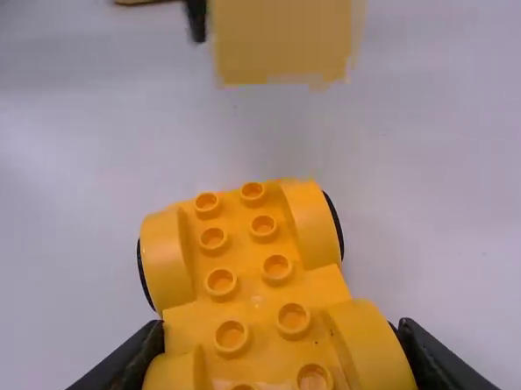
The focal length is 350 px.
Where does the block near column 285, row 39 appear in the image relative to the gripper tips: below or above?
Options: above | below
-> above
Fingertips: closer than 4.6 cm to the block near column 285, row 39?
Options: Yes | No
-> No
